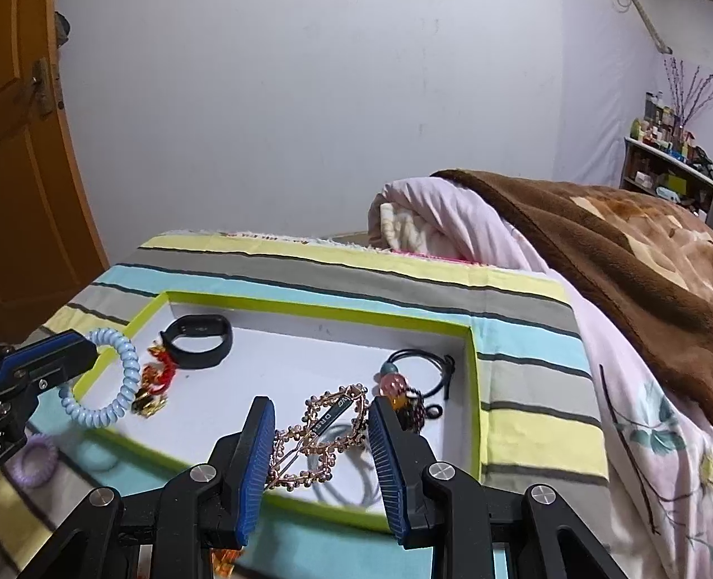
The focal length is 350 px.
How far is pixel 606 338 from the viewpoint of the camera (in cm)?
33.2

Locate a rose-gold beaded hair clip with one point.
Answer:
(321, 438)

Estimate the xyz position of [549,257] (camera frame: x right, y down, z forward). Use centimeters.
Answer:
(30.9, -5.6, 48.8)

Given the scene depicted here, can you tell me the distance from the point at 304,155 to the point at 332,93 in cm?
26.6

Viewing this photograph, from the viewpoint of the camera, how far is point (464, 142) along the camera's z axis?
1.328 m

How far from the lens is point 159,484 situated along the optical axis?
0.545 ft

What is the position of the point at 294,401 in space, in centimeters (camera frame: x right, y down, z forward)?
(-4.3, 7.9, 23.0)

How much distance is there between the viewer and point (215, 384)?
0.784ft

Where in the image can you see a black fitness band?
(201, 340)

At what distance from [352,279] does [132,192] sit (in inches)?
47.09

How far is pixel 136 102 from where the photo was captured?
3.036 ft

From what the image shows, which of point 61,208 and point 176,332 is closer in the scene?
point 176,332

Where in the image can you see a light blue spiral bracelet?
(126,390)

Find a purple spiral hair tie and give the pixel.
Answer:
(36, 460)

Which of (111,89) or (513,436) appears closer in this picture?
(513,436)

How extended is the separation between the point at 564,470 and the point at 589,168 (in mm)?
2000

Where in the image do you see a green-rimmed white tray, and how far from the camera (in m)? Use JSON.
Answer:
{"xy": [471, 393], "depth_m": 0.209}

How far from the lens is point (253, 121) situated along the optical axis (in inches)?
43.23

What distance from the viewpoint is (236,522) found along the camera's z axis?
2.33 inches

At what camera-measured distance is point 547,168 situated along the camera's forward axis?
1490 millimetres

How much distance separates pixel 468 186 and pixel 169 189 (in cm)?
107.8

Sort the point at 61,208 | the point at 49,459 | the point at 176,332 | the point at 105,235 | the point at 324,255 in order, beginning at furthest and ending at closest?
the point at 105,235 > the point at 61,208 > the point at 324,255 > the point at 176,332 > the point at 49,459
